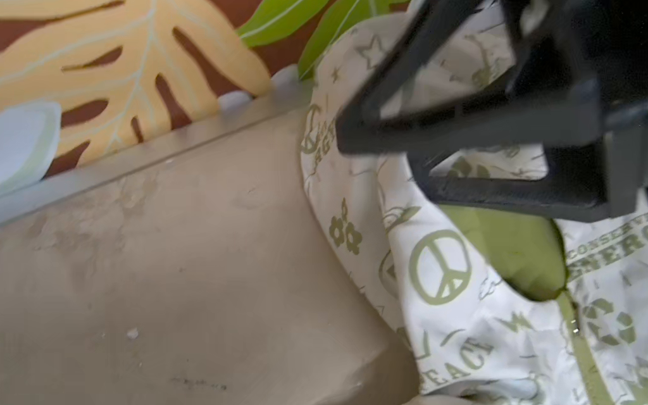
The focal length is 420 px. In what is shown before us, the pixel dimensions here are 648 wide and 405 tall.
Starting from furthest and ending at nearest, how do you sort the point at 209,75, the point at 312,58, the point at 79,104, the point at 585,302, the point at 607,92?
the point at 312,58 → the point at 209,75 → the point at 79,104 → the point at 585,302 → the point at 607,92

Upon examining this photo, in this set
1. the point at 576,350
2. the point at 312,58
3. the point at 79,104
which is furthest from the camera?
the point at 312,58

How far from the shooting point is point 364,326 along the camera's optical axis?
0.239 m

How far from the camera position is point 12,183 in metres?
0.306

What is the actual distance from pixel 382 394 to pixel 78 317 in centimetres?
17.0

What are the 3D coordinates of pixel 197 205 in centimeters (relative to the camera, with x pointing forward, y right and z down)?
(28.1, -7.8, 0.3)

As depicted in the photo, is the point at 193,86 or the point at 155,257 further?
the point at 193,86

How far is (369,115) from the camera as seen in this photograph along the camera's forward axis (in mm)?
140

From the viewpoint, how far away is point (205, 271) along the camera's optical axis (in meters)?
0.256

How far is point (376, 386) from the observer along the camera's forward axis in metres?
0.221

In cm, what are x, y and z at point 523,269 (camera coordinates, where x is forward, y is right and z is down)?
(24.5, 12.2, 3.8)

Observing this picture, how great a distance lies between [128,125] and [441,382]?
10.45 inches

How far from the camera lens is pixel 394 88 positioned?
139 millimetres

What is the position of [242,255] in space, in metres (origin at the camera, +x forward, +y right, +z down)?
(0.263, -0.048, 0.031)

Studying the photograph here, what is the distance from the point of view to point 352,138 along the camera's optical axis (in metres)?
0.140

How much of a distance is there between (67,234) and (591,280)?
31.7cm

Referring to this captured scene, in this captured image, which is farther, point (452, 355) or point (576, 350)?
point (576, 350)

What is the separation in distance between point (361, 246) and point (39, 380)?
0.581 feet

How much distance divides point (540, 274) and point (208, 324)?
0.651ft

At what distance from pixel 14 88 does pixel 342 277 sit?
211mm

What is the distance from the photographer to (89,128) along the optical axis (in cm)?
30.8

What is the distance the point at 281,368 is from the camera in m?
0.226

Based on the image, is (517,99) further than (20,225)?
No
